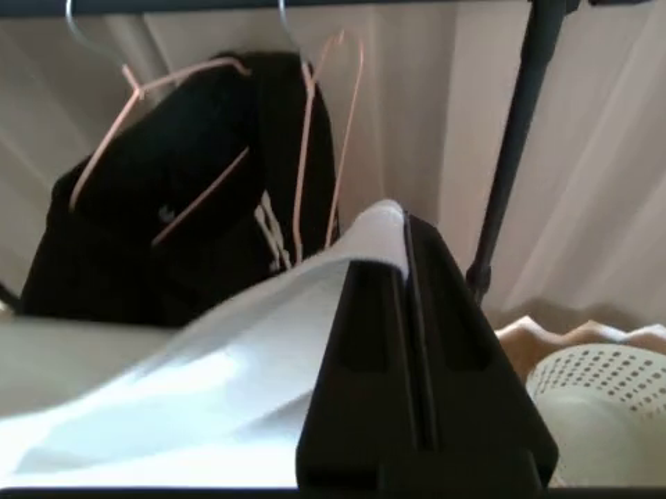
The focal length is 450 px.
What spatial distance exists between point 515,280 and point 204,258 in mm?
798

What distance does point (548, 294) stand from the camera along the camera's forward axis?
1110mm

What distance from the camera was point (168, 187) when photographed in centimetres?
49.3

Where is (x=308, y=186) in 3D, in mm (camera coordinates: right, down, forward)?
(-29, -78, 561)

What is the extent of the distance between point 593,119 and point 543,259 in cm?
40.2

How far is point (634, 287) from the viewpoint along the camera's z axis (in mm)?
1035

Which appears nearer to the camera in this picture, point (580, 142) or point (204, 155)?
point (204, 155)

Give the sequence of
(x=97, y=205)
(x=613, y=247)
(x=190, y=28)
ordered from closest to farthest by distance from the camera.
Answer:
(x=97, y=205) → (x=190, y=28) → (x=613, y=247)

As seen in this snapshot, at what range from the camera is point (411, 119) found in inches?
27.50

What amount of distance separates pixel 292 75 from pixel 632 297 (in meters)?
1.018

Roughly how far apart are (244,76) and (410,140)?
33.2 centimetres

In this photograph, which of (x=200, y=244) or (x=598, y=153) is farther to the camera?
(x=598, y=153)

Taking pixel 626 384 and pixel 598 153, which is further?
pixel 626 384

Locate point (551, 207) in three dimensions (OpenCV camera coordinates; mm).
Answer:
(414, -81, 830)

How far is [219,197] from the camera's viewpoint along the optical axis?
52.7 cm

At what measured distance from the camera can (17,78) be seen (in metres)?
0.702

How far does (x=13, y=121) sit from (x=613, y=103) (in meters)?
0.941

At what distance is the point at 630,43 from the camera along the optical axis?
545 mm

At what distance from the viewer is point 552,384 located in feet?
3.891

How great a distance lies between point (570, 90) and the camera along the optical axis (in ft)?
2.026

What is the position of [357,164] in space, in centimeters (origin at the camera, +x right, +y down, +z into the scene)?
(4.4, -15.2, 80.4)

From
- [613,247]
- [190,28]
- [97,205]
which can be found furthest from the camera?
[613,247]
